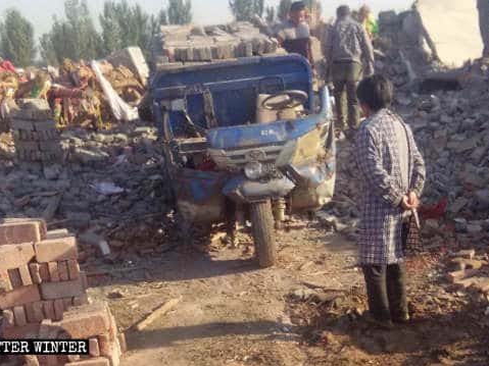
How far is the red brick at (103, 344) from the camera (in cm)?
414.5
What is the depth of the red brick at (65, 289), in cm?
468.4
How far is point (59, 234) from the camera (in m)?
4.926
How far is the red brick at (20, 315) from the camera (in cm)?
466.8
